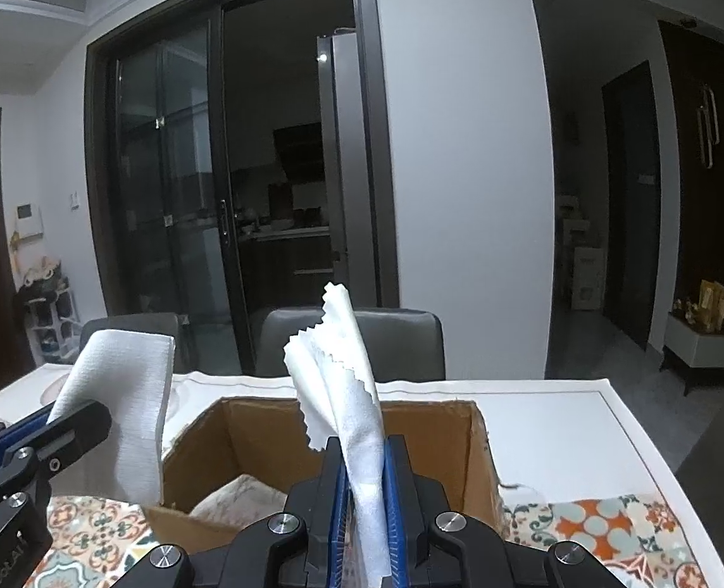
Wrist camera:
The point at (323,62) closer than the point at (507,557)? (yes/no)
no

From where this photo was taken, how far away is the point at (383,131)? Round it.
approximately 4 feet

Would you say the point at (578,128) or the point at (405,251) is farther from the camera?
the point at (578,128)

What's the range from the camera to the point at (524,114)? Round it.
approximately 4 feet

How much distance separates the camera from the point at (492,28)? Round it.
approximately 4 feet

